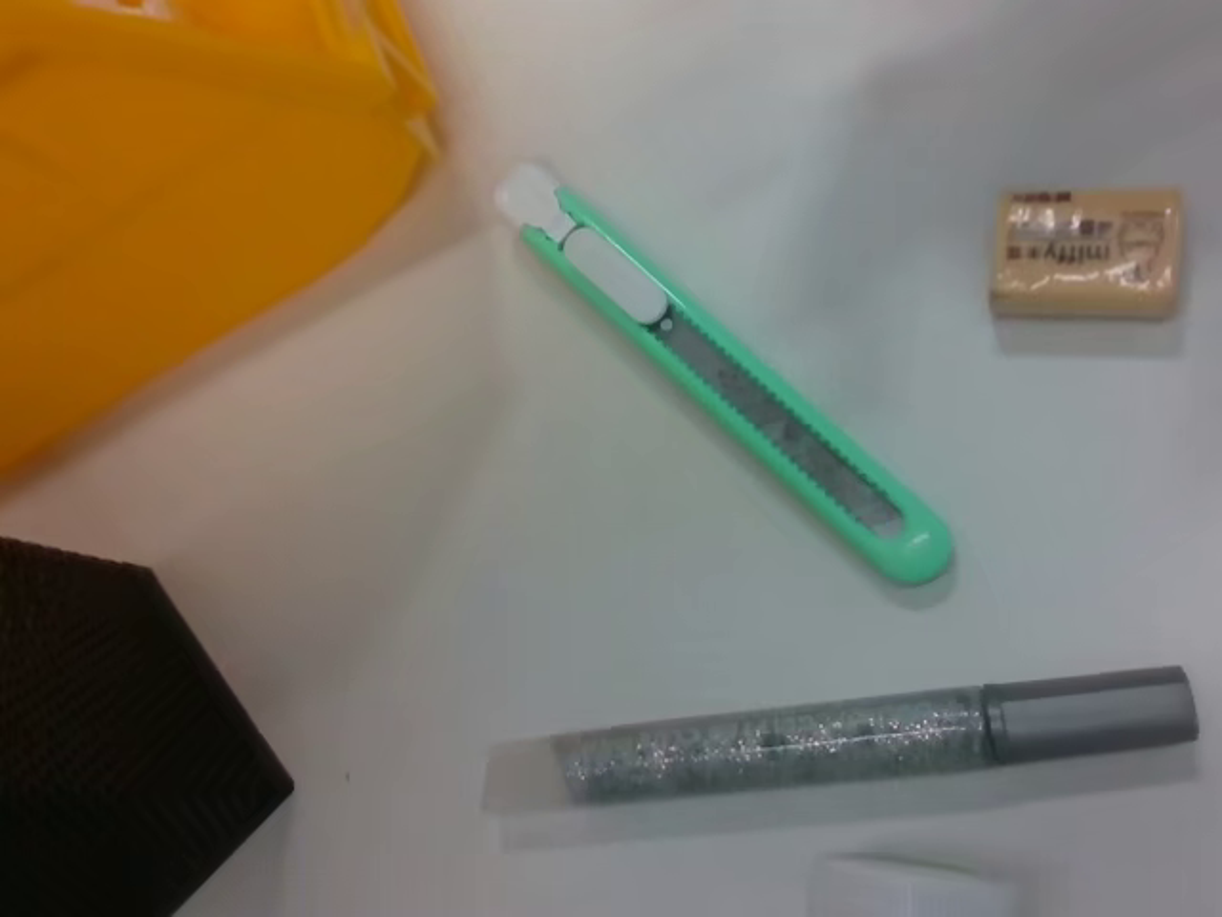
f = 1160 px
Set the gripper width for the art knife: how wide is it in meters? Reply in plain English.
0.015 meters, roughly.
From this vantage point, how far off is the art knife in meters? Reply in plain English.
Somewhere near 0.236 meters.
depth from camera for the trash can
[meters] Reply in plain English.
0.235 meters from the camera.
